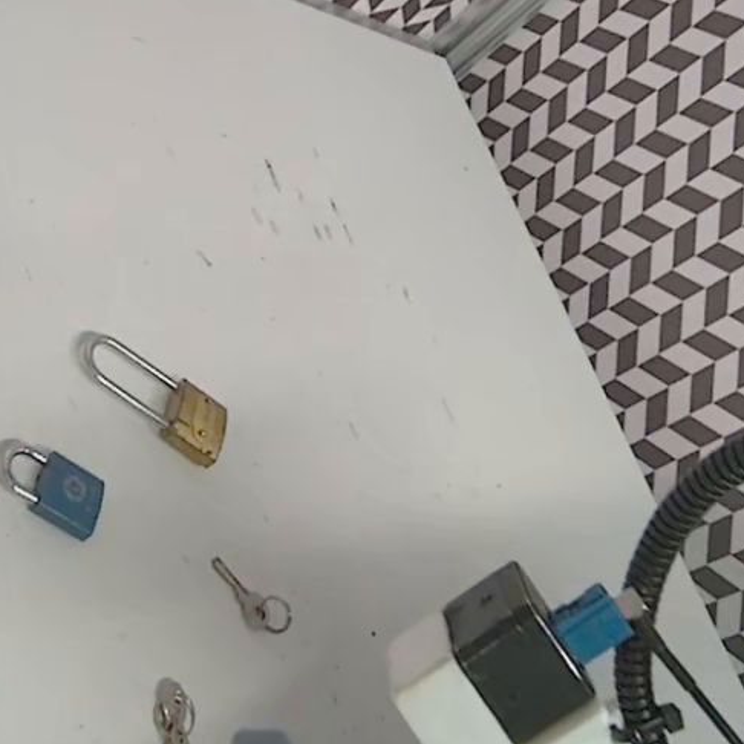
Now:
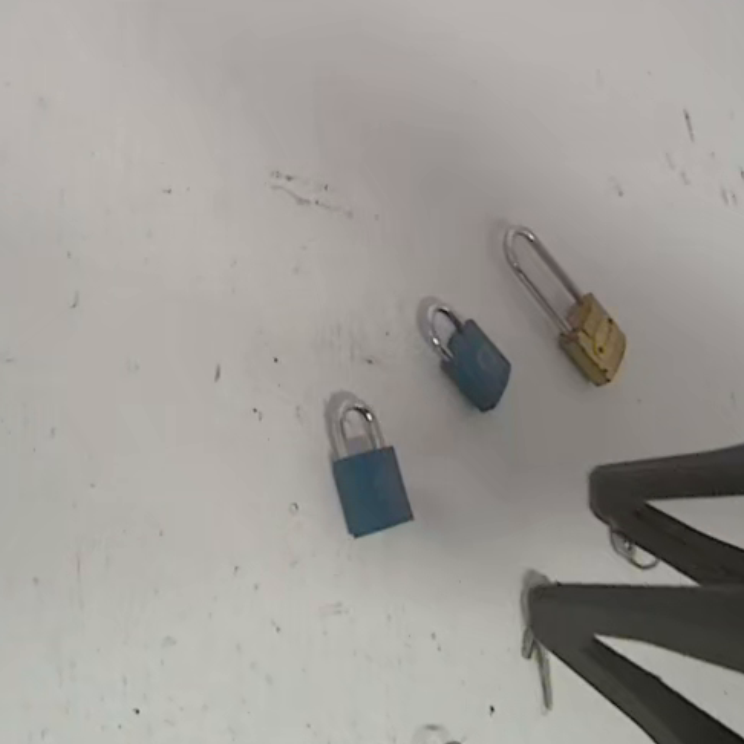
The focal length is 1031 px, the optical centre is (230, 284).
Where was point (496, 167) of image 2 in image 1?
[71, 279]
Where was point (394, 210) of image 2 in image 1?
out of view
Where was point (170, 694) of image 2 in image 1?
out of view
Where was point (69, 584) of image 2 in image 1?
out of view
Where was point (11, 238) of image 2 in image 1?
out of view
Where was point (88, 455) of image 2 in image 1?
out of view
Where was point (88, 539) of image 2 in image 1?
out of view
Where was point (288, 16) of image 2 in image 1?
out of view
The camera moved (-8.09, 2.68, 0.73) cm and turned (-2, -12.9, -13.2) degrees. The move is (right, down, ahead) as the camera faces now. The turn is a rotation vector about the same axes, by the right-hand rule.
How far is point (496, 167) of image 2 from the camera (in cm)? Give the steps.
In image 1: (71, 279)
Lens distortion: small
With the camera's turn undone = (71, 279) rotated by (2, 12.9, 13.2) degrees = (312, 234)
Shift in x = 312 − 496 = -184 px
Pixels from centre = 312 − 230 = 82 px
Depth = (focal length × move right − pixels from centre × move ahead) ÷ shift = (1031 × (-8.09) − 82 × 0.73) ÷ (-184) = (-8340.79 − 59.86) ÷ (-184) = -8400.65 ÷ (-184) = 45.7 cm
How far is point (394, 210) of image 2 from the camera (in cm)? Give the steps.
In image 1: out of view, so can't triangulate
Depth by eye ≈ 40.4 cm
